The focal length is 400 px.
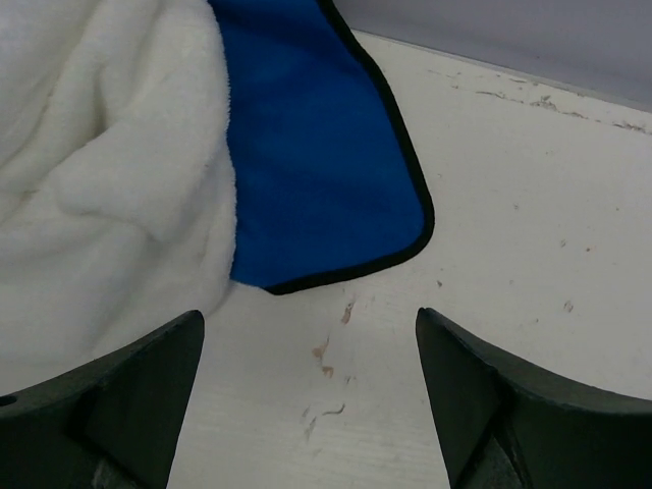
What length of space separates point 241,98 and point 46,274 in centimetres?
17.1

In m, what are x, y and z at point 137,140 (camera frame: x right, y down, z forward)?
(-0.113, -0.062, 0.228)

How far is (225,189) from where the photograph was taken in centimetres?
25.3

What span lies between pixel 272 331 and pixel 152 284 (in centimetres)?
8.6

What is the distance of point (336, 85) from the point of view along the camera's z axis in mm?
280

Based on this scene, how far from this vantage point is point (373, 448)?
0.270 m

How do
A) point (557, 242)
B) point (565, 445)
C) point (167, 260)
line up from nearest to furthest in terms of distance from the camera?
1. point (565, 445)
2. point (167, 260)
3. point (557, 242)

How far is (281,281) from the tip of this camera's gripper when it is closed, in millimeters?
125

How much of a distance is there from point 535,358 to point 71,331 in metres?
0.312

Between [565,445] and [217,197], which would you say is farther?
[217,197]

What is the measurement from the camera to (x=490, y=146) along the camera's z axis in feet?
0.947

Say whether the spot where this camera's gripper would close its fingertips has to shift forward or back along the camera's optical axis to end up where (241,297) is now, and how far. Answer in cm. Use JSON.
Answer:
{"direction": "forward", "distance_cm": 12.1}

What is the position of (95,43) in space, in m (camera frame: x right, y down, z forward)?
(-0.128, -0.110, 0.212)

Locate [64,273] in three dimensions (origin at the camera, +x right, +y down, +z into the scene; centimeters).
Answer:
(-17.0, 1.6, 24.9)

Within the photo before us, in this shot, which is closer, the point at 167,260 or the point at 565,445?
the point at 565,445

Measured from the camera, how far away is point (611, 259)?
29.1cm

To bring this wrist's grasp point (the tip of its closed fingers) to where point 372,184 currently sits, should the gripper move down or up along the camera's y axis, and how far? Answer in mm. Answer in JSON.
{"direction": "up", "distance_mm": 68}

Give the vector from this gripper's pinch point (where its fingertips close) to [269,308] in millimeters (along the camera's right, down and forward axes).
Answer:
(-35, 17, 122)

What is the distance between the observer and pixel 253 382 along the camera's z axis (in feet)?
0.876

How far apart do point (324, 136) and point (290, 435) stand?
0.207 meters

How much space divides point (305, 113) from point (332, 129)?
2.2cm

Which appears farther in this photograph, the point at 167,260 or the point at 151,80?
the point at 167,260

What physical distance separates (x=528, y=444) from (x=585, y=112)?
12.15 inches

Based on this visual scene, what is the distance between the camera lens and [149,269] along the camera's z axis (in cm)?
26.5

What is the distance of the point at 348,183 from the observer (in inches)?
10.91

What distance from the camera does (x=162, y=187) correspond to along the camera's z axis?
0.228 meters

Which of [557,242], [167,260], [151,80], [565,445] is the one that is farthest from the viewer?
[557,242]
